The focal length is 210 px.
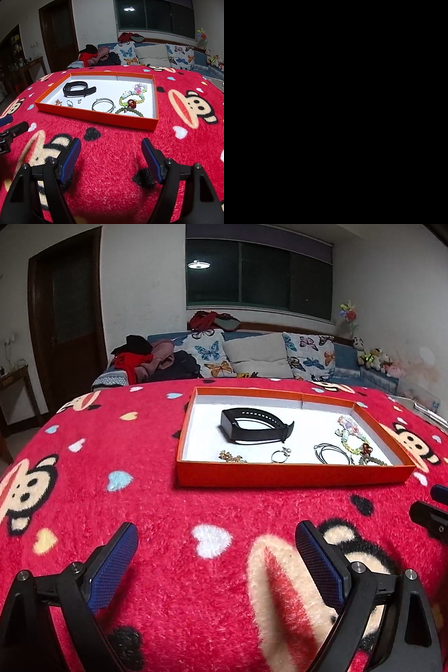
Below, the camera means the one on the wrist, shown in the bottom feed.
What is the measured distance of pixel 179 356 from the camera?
4.777ft

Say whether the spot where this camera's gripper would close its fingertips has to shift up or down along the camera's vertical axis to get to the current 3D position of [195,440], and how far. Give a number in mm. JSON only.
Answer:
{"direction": "up", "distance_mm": 53}

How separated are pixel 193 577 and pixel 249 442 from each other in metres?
0.173

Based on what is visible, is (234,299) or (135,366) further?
(234,299)

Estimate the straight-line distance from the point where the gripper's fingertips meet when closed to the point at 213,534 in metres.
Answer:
0.038

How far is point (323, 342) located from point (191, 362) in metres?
1.341

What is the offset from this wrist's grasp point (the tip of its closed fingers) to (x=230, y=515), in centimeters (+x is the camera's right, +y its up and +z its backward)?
(1.1, -1.3, -4.6)

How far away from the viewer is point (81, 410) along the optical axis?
1.187ft

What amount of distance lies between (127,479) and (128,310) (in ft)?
6.527

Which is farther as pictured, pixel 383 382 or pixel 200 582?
pixel 383 382

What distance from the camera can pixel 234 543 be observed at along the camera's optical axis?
15.1cm

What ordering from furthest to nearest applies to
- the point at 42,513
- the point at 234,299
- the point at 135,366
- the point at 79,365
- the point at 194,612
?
the point at 234,299, the point at 79,365, the point at 135,366, the point at 42,513, the point at 194,612

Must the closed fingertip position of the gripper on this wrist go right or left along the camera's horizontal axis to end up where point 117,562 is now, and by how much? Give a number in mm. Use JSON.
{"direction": "left", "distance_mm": 45}

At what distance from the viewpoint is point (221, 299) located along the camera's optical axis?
217.2 cm

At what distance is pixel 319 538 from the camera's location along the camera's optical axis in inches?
3.47

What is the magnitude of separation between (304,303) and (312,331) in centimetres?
46.6

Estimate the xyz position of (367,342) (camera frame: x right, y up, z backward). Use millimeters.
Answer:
(1714, 1294, -1869)

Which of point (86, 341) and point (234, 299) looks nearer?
point (86, 341)

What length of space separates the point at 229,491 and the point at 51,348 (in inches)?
100.11

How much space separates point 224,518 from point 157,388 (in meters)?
0.360

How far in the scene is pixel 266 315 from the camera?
2203mm

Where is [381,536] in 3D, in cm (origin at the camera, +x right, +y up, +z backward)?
(15.1, -8.0, -14.6)

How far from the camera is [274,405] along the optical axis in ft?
1.144

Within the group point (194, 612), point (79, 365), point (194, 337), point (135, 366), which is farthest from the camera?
point (79, 365)

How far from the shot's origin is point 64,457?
0.234m

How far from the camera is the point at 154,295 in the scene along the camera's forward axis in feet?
4.852

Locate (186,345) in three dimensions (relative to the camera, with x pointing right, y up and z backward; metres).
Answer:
(-0.298, 0.841, -1.567)
